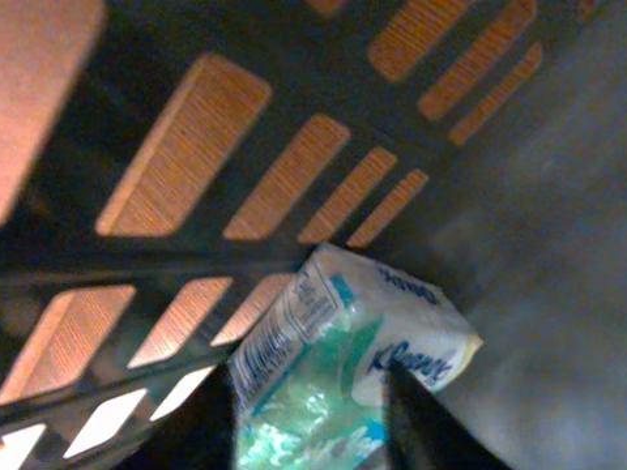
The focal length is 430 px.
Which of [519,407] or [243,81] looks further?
[519,407]

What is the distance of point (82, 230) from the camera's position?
63mm

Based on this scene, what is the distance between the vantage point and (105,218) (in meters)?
0.06

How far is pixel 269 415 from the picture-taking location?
10.9 cm

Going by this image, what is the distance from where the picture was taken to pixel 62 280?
0.221ft

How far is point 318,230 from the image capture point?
0.342ft

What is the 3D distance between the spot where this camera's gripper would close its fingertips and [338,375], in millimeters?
11

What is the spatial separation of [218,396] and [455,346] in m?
0.07

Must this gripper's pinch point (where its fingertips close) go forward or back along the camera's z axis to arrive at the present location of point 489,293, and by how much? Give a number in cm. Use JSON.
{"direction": "forward", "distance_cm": 3.9}

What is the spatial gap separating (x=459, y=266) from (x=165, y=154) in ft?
0.34

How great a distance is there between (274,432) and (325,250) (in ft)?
0.17

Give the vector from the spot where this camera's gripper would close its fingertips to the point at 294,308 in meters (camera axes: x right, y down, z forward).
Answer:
(-0.004, -0.016, 0.009)

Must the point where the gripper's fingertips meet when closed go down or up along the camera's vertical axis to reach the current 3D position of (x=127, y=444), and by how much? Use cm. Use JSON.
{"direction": "down", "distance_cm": 2.9}

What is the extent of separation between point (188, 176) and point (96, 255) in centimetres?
2.0

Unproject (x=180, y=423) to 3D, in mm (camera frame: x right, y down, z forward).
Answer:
(-22, 31, 68)

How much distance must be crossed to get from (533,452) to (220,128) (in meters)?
0.14

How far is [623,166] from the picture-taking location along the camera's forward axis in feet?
0.37

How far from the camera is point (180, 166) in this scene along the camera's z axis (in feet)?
0.21

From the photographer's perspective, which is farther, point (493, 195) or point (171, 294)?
point (493, 195)

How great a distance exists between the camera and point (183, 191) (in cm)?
6.9

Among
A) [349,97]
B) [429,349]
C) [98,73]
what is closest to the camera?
[98,73]

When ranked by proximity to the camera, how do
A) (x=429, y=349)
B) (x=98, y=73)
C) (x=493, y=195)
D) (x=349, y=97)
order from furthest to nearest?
(x=493, y=195)
(x=429, y=349)
(x=349, y=97)
(x=98, y=73)

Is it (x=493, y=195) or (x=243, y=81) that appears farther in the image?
(x=493, y=195)

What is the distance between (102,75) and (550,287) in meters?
0.13

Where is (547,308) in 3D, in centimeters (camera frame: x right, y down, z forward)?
(7.0, 2.2, 12.7)

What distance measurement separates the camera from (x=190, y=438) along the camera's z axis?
66 mm

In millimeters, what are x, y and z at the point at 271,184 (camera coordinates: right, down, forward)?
(-8, -10, 81)
